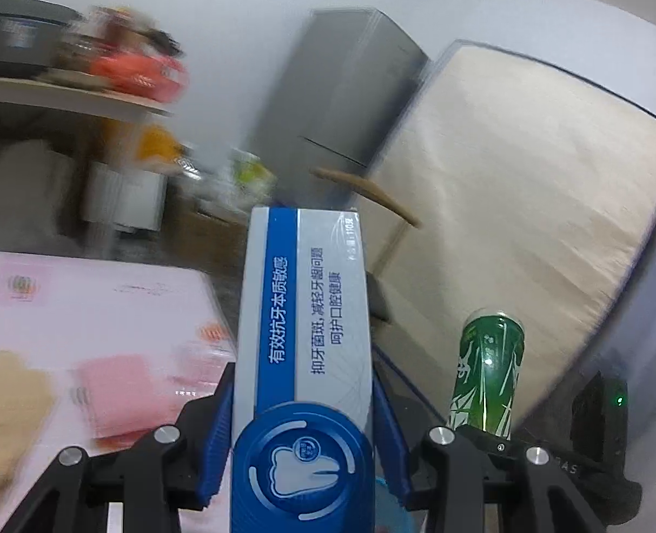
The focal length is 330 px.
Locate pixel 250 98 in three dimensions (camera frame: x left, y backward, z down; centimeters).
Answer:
(48.6, -197.3, -112.4)

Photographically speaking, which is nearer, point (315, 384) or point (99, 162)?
point (315, 384)

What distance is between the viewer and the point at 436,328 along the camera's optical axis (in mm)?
1474

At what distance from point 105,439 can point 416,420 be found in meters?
0.310

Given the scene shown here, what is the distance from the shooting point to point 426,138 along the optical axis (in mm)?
1712

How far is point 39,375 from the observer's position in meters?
0.247

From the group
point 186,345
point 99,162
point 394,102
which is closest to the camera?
point 186,345

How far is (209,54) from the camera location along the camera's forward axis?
1.639m

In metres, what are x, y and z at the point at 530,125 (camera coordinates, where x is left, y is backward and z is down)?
(-1.017, -1.332, -0.716)

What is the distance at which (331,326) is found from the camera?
0.118 m

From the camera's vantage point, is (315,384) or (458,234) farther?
(458,234)

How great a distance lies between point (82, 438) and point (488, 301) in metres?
1.474

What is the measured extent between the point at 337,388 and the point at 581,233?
1.521m

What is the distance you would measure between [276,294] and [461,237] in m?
1.521

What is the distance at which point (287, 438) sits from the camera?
0.096m

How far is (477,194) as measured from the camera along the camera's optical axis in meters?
1.475

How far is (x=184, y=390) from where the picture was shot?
0.354 m

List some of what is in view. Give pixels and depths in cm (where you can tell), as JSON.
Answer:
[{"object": "propped mattress", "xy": [531, 188], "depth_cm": 131.0}, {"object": "pink tablecloth", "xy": [45, 307], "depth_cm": 32.3}, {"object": "side table", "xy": [18, 94]}, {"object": "grey fridge", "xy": [342, 102], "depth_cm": 167.0}, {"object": "dark cooker", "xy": [20, 37]}]
